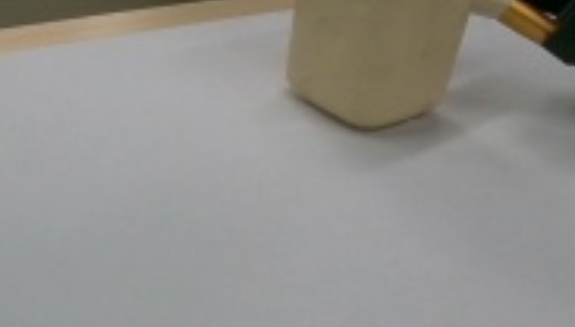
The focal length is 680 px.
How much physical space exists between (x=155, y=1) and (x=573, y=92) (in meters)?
1.49

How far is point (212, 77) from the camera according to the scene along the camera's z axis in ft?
1.48

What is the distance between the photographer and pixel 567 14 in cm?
45.7

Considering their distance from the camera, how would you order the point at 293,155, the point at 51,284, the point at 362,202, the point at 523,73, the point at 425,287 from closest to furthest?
the point at 51,284 < the point at 425,287 < the point at 362,202 < the point at 293,155 < the point at 523,73

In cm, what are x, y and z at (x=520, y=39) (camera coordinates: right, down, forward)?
(19.4, -10.4, 60.8)

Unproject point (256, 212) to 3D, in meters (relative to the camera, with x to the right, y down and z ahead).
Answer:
(-0.016, 0.023, 0.321)

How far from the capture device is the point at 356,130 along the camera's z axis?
1.357 feet

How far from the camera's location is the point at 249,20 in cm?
56.6

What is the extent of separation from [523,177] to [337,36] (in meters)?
0.13

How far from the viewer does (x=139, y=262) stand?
275 mm

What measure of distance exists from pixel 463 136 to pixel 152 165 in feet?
0.64

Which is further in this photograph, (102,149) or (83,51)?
(83,51)

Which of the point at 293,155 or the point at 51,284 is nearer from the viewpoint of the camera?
the point at 51,284

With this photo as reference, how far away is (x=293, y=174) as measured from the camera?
35.8cm

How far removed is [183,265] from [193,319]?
3.3 centimetres

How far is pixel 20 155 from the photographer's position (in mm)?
334

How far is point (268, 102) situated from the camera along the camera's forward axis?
1.415 ft

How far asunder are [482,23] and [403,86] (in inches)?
10.44

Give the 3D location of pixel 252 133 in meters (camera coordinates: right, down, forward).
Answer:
(-0.021, -0.017, 0.392)

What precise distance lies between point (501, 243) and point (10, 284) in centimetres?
22.0

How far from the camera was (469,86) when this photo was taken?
50.2 centimetres

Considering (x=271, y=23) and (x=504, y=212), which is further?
(x=271, y=23)

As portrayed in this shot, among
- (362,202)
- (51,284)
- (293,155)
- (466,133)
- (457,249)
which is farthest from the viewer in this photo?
(466,133)
